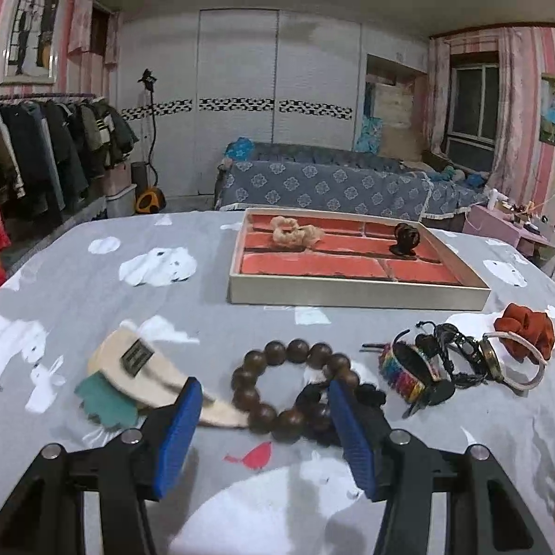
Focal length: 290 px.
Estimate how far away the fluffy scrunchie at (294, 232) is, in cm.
45.5
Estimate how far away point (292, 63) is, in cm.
250.3
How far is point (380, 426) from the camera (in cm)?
8.2
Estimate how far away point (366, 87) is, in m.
2.74
